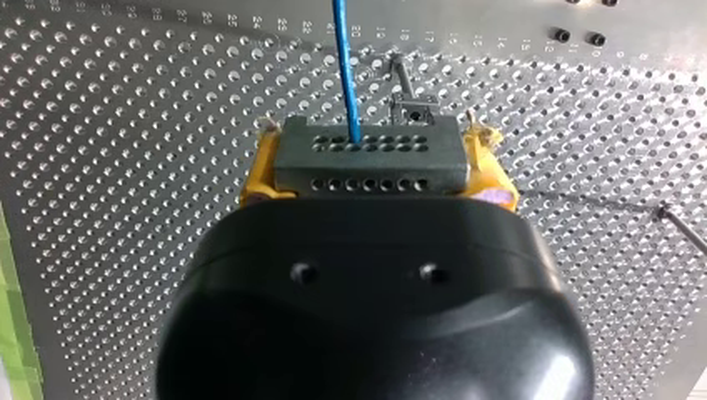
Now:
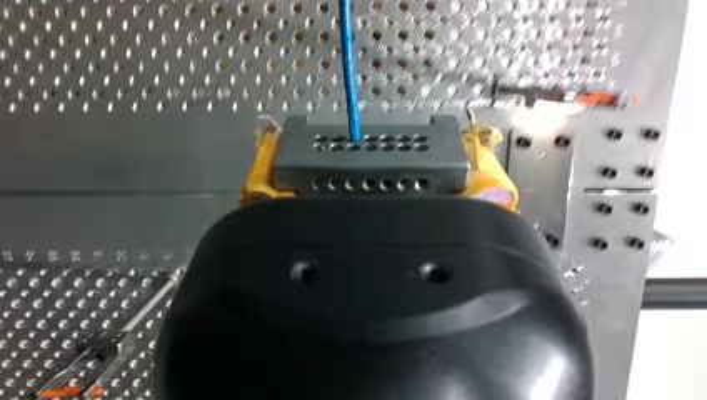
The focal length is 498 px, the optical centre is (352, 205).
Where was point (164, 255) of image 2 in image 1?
[401, 37]
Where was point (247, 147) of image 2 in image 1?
out of view
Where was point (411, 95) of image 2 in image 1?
out of view
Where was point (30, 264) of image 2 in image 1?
[257, 34]
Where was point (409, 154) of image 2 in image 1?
moved
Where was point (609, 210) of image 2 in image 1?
out of view
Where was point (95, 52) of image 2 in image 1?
out of view
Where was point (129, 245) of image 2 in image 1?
[367, 22]
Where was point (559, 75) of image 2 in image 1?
out of view
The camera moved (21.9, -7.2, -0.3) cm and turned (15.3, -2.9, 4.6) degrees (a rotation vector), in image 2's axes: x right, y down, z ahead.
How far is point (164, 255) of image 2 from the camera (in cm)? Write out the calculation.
Match in image 1: (401, 37)
Lens distortion: small
Without the rotation = (401, 37) rotated by (-15.3, 2.9, -4.6) degrees = (416, 171)
Shift in x = 416 - 164 = 252 px
Pixels from centre = 416 - 352 = 64 px
Depth = (focal length * move right - pixels from centre * move ahead) / shift = (498 * 21.9 - 64 * (-0.3)) / 252 = (10906.2 - (-19.2)) / 252 = 10925.4 / 252 = 43.4 cm
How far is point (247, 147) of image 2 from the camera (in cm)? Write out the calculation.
Match in image 1: out of view, so can't triangulate
Depth by eye ~ 40.8 cm
